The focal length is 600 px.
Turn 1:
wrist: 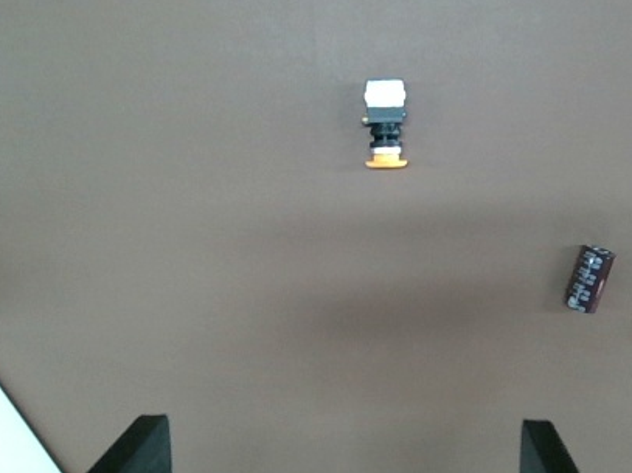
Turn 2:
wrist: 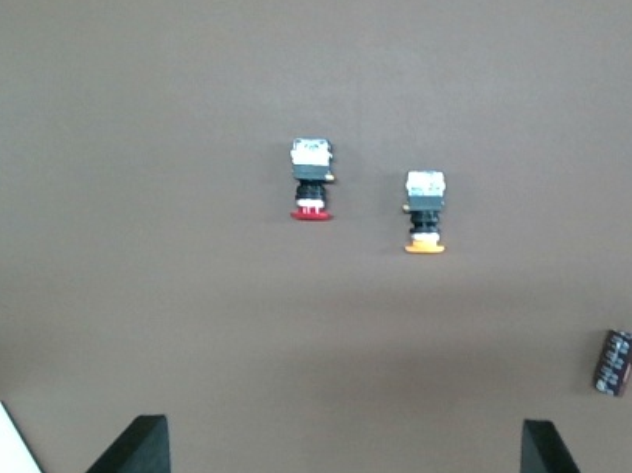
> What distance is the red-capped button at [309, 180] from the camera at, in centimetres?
58.8
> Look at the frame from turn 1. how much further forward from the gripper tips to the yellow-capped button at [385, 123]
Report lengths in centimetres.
39.5
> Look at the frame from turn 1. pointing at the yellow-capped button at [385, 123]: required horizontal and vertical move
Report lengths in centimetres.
right by 1.0, then up by 9.9
